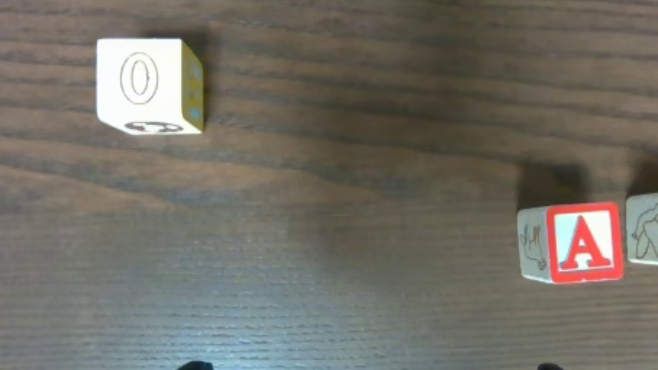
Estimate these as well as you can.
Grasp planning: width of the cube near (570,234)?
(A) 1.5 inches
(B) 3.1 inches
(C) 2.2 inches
(A) 1.5 inches
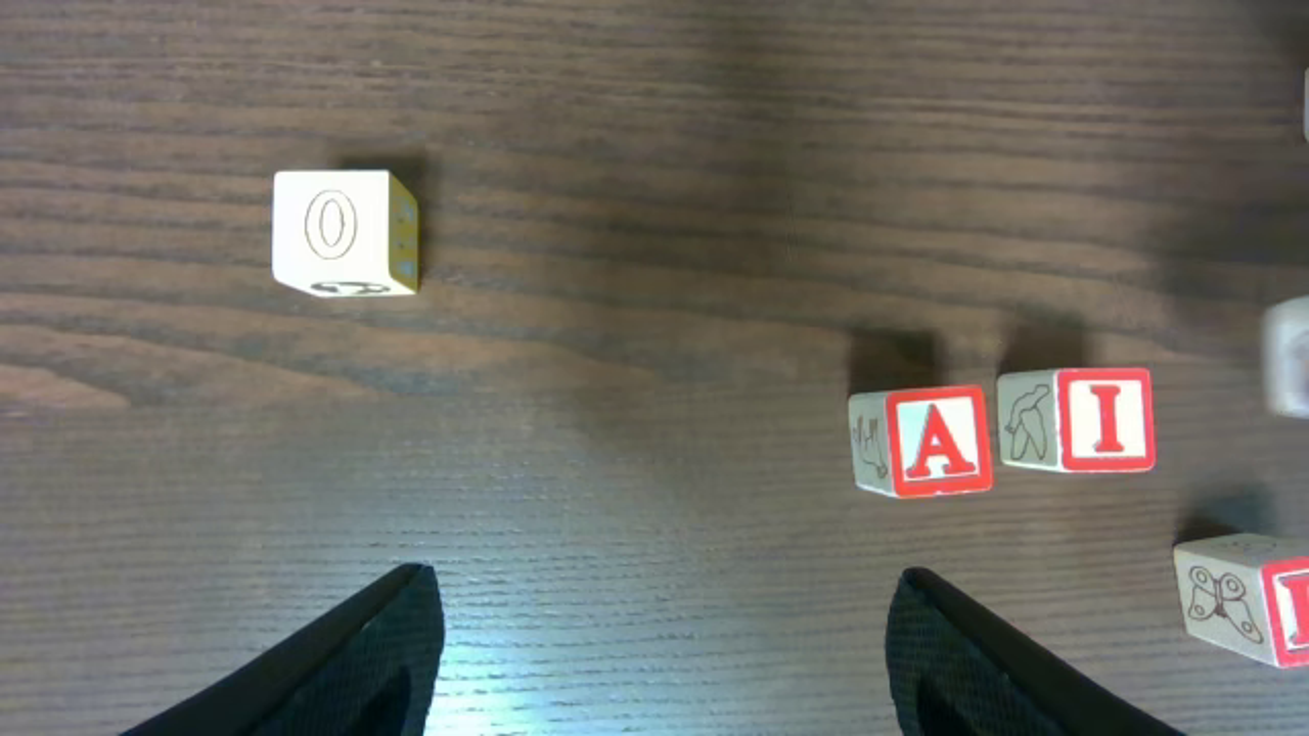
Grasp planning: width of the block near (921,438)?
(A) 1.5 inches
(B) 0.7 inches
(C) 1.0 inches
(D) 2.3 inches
(A) 1.5 inches
